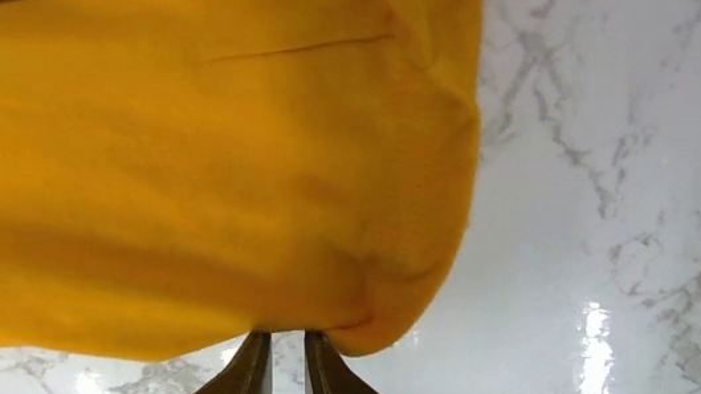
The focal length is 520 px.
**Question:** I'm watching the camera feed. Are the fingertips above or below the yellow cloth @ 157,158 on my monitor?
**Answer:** Below.

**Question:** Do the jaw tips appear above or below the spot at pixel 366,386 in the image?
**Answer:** Above.

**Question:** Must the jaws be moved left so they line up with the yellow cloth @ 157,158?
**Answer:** Yes.

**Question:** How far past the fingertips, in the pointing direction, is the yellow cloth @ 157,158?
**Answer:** About 23 millimeters.

